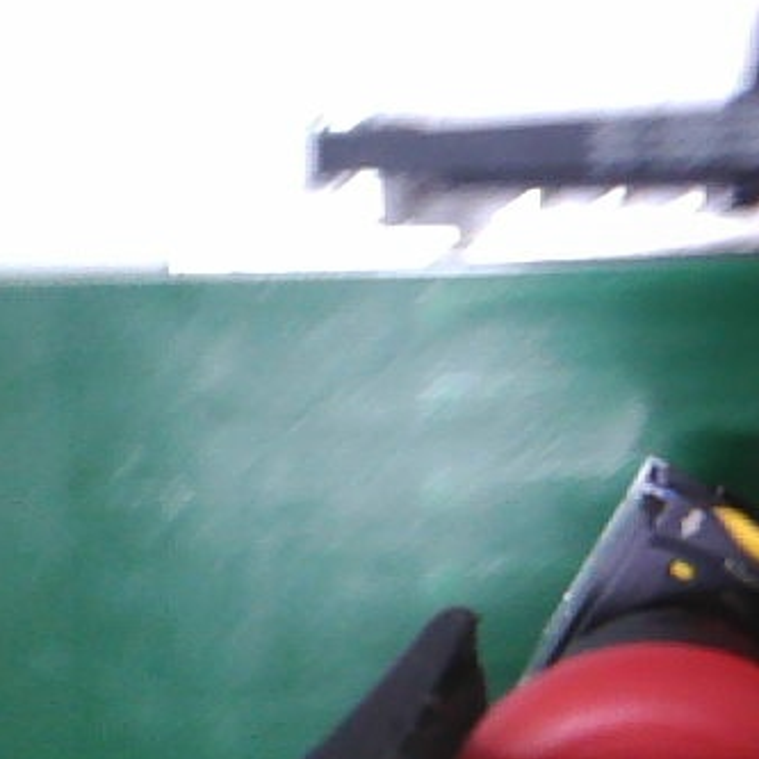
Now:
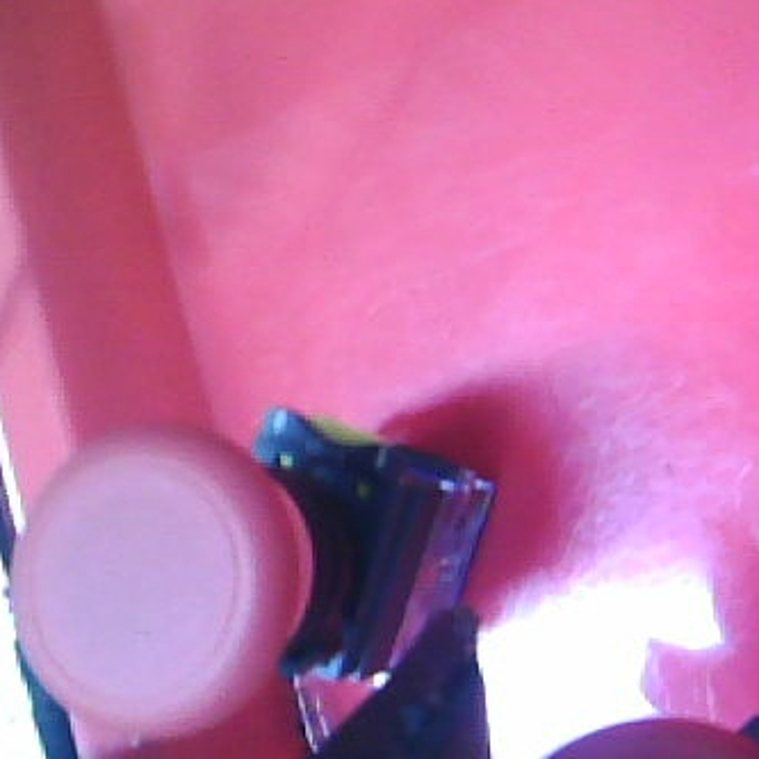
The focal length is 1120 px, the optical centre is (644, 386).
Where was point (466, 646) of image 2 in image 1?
on the gripper
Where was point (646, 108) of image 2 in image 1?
out of view
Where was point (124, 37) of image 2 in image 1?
out of view
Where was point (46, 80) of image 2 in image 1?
out of view
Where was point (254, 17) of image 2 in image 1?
out of view
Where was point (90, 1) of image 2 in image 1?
out of view
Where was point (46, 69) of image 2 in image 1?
out of view
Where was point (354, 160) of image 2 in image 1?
out of view
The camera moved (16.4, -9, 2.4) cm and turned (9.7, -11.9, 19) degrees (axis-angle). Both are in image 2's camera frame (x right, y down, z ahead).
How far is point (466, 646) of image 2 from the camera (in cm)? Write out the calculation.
In image 1: it moves with the camera, so can't triangulate
Depth ≈ 10.4 cm
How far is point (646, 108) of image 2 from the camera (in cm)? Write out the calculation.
In image 1: out of view, so can't triangulate
Depth ≈ 21.4 cm
